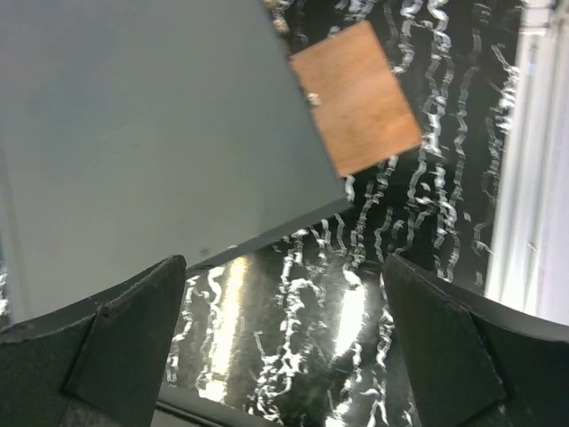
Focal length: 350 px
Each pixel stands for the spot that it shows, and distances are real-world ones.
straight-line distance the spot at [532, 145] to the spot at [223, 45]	0.444 m
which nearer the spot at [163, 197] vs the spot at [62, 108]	the spot at [163, 197]
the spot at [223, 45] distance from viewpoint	0.245 m
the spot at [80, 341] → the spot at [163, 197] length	0.185 m
